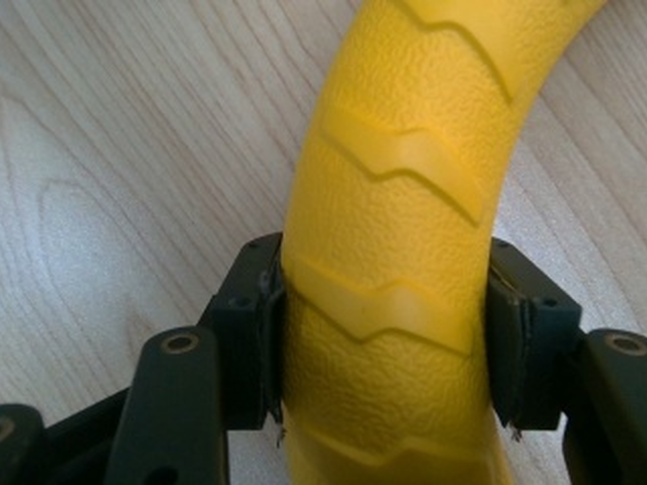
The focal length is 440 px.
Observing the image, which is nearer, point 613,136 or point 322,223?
point 322,223

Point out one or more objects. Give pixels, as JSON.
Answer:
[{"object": "ring", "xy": [395, 203]}]

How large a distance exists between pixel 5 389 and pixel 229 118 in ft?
0.298

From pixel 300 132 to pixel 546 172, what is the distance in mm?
64

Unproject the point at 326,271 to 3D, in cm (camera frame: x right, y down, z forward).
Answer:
(0.1, 0.4, 6.6)

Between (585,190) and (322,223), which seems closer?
(322,223)

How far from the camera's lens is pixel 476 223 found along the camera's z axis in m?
0.066

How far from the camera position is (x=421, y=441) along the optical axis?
0.061 metres

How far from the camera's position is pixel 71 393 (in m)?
0.114

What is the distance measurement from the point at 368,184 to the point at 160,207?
0.234 feet

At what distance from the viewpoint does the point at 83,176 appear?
0.386ft

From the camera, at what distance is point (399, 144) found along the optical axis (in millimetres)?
63

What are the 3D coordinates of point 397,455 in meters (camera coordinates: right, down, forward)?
(0.010, 0.030, 0.061)

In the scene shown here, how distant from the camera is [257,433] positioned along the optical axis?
0.350ft

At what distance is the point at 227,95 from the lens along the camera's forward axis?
117 millimetres

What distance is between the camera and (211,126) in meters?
0.116

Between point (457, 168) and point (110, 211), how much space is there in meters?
0.092
